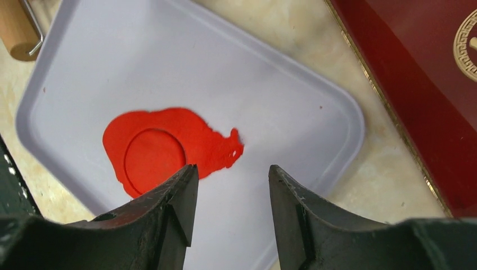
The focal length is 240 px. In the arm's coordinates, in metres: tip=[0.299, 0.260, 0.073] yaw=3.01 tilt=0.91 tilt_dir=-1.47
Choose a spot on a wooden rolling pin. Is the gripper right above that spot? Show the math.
Wooden rolling pin: pixel (18, 35)
Spot straight below the gripper: (252, 162)
Gap right in the image ≈ -0.243 m
Gap up in the image ≈ 0.125 m
Image right, in the arm's axes = (cos(yaw), sin(yaw)) = (cos(3.01), sin(3.01)) = (-0.991, 0.131)
Image up, in the arm's axes = (-sin(yaw), cos(yaw)) = (-0.131, -0.991)
Move = gap right · image right + gap up · image up = -0.243 · (-0.991, 0.131) + 0.125 · (-0.131, -0.991) = (0.224, -0.156) m
Goal = tip + move = (0.299, 0.260) + (0.224, -0.156) = (0.523, 0.104) m
Length of the move = √(0.224² + (-0.156)²) = 0.273 m
Lined up (within 0.02 m)? 0.273 ≥ 0.02, so no
